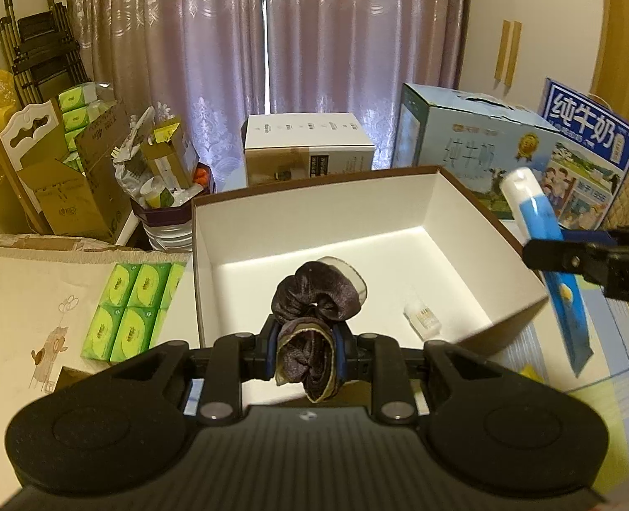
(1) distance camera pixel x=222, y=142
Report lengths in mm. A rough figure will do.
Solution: 1420
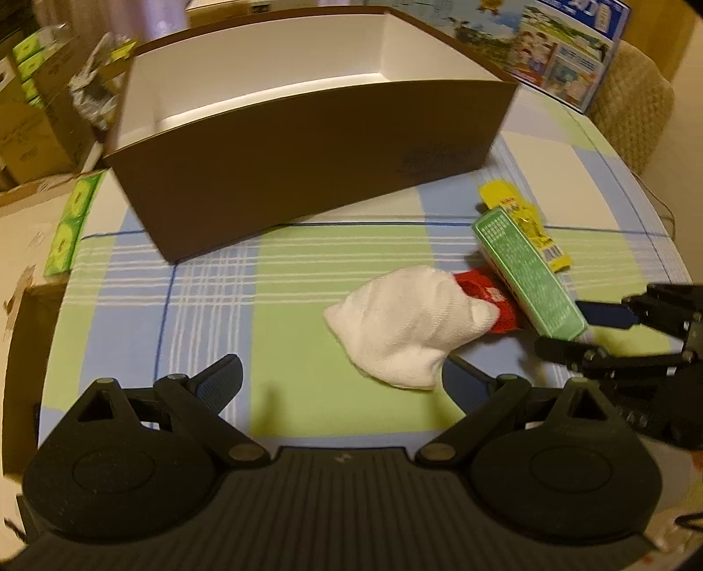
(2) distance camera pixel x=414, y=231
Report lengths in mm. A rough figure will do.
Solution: 283
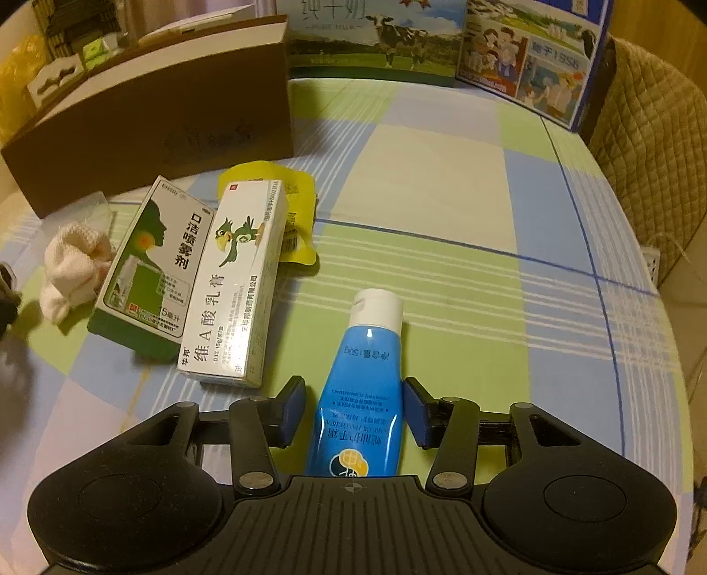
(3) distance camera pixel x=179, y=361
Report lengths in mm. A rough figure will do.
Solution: 149
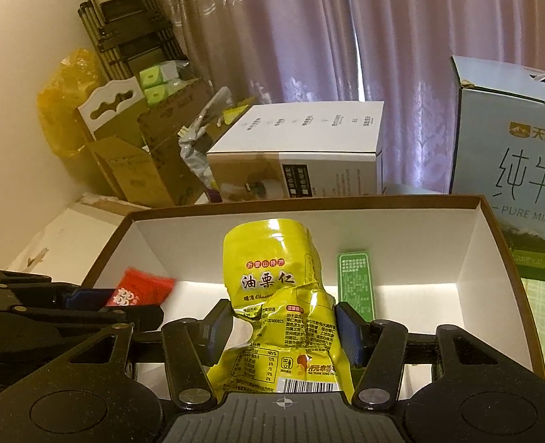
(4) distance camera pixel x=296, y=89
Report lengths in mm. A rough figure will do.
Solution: 1333
